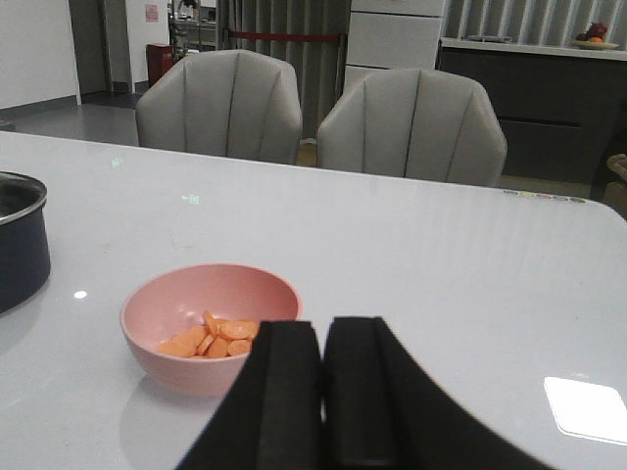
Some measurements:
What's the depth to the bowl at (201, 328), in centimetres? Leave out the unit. 41.3
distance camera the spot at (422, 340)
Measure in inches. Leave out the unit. 17.7
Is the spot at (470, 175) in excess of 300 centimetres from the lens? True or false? false
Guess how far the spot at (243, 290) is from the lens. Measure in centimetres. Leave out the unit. 44.4
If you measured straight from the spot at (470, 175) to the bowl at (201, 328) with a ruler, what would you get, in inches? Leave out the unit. 38.2
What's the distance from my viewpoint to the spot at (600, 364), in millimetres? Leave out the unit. 435
